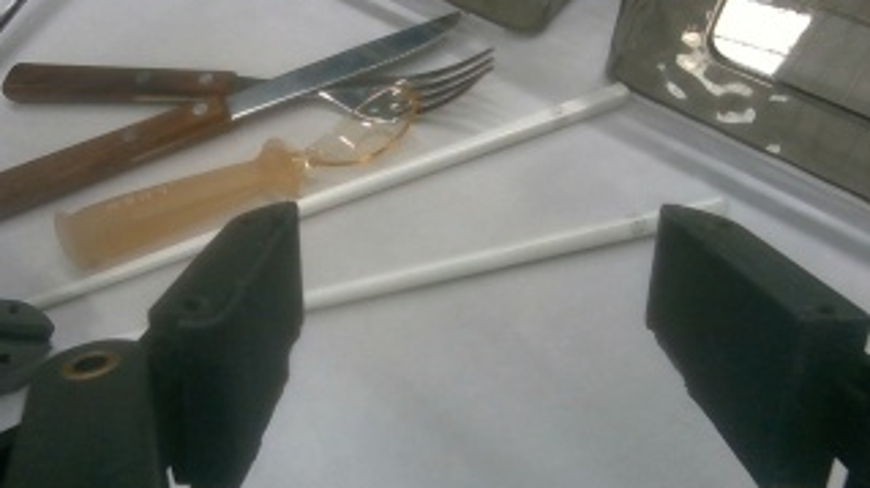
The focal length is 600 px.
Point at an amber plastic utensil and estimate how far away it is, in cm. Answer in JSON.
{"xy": [135, 222], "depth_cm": 19.5}
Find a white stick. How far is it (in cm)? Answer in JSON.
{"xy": [590, 104], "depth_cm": 22.6}
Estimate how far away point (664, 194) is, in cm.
20.6
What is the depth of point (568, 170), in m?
0.214
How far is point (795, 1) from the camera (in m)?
0.168
